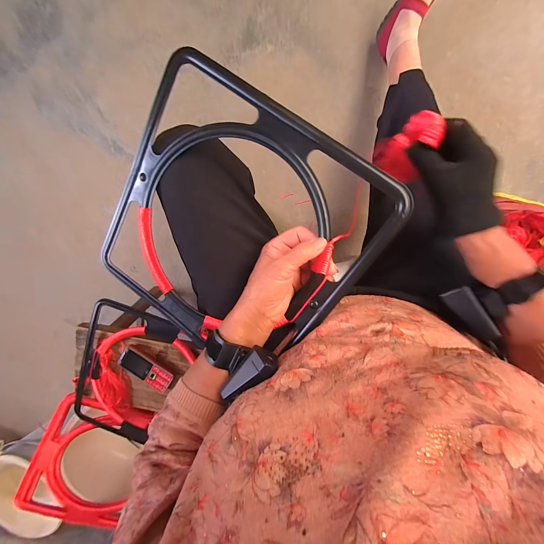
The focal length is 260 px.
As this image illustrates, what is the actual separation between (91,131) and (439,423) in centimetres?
116.1

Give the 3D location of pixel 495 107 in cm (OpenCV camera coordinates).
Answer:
(61.6, -45.4, 71.1)

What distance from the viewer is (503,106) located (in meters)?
0.71

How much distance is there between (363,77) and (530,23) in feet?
1.40

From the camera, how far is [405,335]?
0.897ft

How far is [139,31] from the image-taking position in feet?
2.59

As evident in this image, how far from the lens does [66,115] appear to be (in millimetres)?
874

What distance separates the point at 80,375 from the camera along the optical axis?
638 millimetres

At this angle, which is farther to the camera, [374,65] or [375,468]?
[374,65]

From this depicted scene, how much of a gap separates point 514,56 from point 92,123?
1267 mm

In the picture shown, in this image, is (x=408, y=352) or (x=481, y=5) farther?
(x=481, y=5)

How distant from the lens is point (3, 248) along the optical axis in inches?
39.77

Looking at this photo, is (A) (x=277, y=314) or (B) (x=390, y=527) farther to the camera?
(A) (x=277, y=314)

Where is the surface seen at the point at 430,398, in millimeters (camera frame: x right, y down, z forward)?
(115, 92, 188)

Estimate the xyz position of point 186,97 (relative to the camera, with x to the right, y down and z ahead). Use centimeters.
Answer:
(-26.7, -54.0, 79.9)

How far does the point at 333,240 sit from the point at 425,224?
0.452 feet

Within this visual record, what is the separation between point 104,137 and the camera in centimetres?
86.4

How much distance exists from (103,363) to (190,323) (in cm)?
38.3

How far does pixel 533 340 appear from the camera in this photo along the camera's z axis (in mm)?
280

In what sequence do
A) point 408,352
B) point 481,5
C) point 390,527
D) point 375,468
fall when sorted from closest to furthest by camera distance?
1. point 390,527
2. point 375,468
3. point 408,352
4. point 481,5

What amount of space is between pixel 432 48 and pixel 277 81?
0.44 m

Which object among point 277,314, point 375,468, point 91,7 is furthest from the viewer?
point 91,7

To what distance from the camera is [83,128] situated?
874mm
